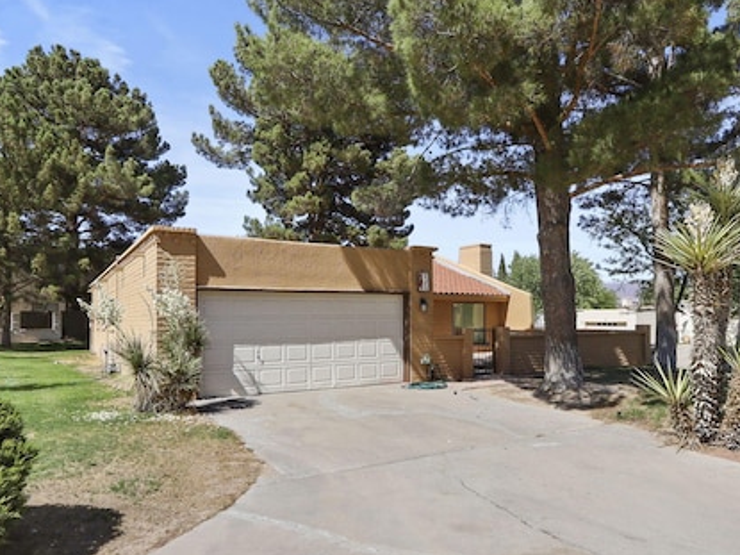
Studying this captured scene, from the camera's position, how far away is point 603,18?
1053 centimetres

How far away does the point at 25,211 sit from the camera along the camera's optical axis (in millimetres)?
29712

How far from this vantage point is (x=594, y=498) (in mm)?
6050

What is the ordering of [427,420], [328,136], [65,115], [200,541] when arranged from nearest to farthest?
[200,541]
[427,420]
[328,136]
[65,115]

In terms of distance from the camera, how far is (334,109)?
12698 mm

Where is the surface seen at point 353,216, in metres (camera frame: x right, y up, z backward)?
(-0.67, 2.62, -27.17)

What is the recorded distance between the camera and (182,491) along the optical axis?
20.6 feet

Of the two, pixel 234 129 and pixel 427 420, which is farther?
pixel 234 129

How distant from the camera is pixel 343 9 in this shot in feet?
42.0

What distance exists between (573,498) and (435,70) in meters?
7.54

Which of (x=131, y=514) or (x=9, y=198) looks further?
(x=9, y=198)

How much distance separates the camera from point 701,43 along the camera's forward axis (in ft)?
37.8

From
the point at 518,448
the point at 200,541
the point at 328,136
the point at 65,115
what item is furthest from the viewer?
the point at 65,115

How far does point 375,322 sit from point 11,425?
36.7ft

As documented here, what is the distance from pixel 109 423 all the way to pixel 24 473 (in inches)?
217

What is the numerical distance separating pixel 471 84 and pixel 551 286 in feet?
15.4

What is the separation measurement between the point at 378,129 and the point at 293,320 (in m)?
4.62

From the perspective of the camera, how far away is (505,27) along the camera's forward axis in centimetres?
1012

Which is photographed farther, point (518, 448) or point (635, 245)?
point (635, 245)

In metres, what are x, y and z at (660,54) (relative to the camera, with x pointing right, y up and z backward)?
(5.59, 4.27, -11.76)

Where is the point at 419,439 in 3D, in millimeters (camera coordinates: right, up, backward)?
(741, -2398, -8866)

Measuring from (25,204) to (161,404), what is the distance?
2273cm

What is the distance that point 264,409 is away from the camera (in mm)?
11409
